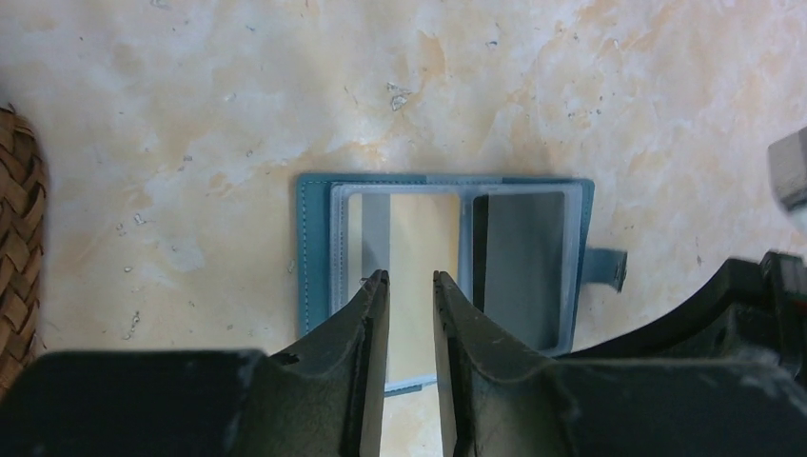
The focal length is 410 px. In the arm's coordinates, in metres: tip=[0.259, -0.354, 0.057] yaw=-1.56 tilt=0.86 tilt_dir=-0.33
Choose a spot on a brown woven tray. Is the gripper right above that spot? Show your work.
Brown woven tray: pixel (24, 178)
Going straight down, the gripper lands at: (374, 264)
Gap right in the image ≈ -0.118 m
Gap up in the image ≈ 0.035 m
Image right, in the arm's axes = (cos(yaw), sin(yaw)) = (cos(-1.56), sin(-1.56)) = (0.011, -1.000)
Image up, in the arm's axes = (-sin(yaw), cos(yaw)) = (1.000, 0.011)
Move = gap right × image right + gap up × image up = -0.118 × (0.011, -1.000) + 0.035 × (1.000, 0.011) = (0.034, 0.118) m
Goal = tip + move = (0.259, -0.354) + (0.034, 0.118) = (0.293, -0.236) m
Length of the move = √(0.034² + 0.118²) = 0.123 m
Lined up (within 0.02 m)? 0.123 ≥ 0.02, so no
